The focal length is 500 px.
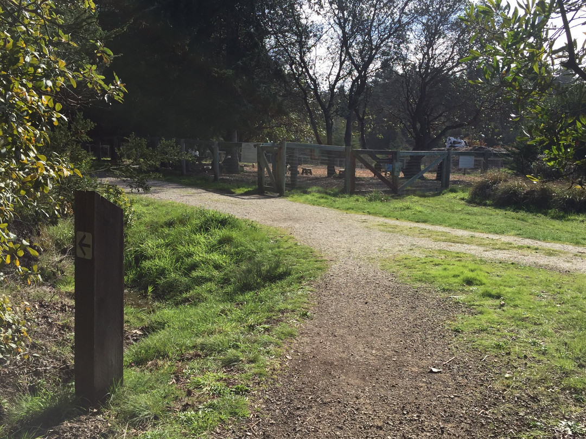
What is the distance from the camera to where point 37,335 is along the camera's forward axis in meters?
4.83

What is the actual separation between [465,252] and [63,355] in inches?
233

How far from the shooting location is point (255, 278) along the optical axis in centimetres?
695

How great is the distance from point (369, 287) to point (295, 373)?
2.29 metres

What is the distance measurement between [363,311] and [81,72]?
3.59 metres

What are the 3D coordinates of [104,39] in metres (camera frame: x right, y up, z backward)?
(-3.66, 3.48, -9.63)

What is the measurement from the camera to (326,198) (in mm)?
14906

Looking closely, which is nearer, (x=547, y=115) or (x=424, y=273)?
(x=547, y=115)

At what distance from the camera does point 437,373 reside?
4023 millimetres

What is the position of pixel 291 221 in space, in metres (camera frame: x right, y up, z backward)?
(-0.04, -0.04, -10.61)

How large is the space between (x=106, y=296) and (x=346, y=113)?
24661 millimetres

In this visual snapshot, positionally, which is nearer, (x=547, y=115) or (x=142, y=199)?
(x=547, y=115)

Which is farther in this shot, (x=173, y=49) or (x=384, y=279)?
(x=173, y=49)

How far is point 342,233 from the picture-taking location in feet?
30.7

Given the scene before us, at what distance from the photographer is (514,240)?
915cm

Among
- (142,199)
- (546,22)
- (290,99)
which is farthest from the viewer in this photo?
(290,99)

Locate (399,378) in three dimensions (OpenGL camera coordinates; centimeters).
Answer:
(85, -127, -398)

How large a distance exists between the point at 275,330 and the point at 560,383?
2.52m

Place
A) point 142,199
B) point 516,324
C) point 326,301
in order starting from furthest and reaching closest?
point 142,199, point 326,301, point 516,324

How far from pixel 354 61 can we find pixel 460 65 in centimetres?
561

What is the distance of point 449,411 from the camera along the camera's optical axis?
351 cm

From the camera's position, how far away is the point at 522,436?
3.20m

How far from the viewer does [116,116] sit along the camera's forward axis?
963 inches
